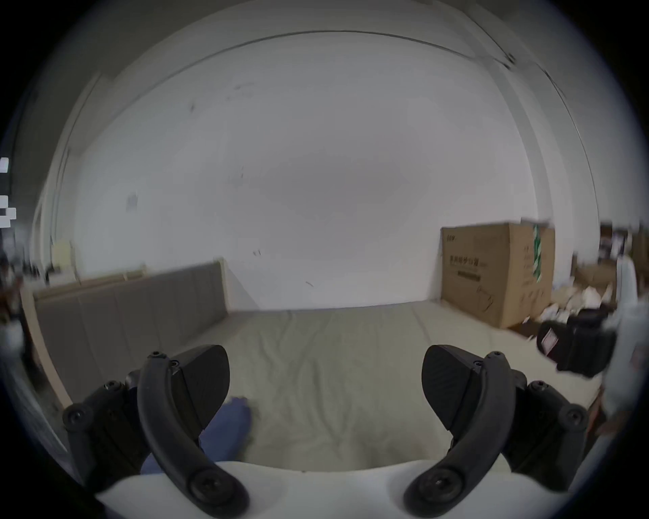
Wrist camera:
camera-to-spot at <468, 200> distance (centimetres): 114.3
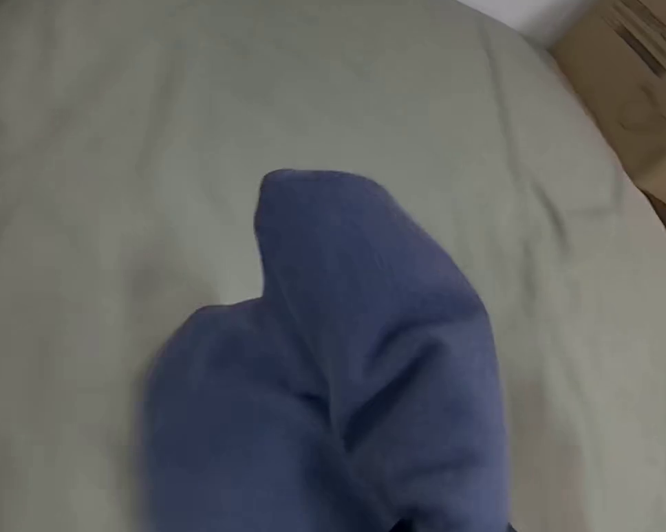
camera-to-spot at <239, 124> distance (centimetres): 35.4
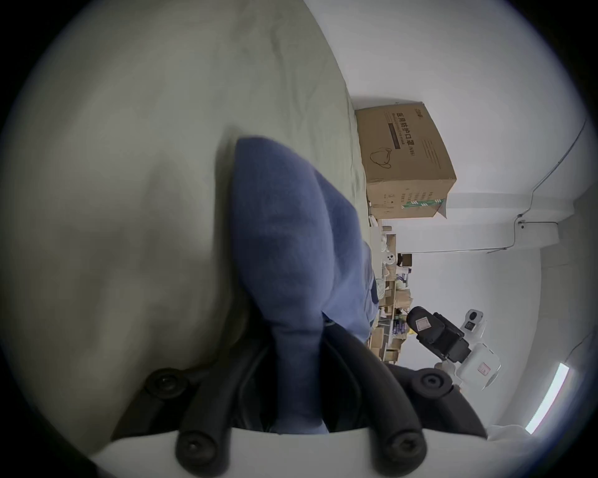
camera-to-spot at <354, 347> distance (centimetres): 6.6
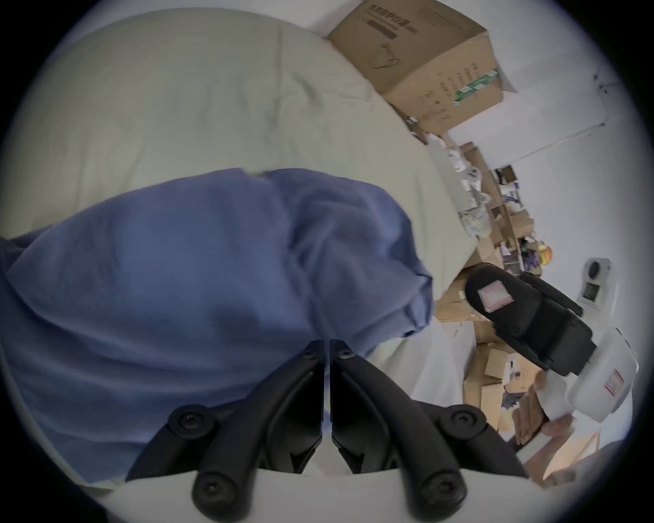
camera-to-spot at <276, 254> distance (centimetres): 13.2
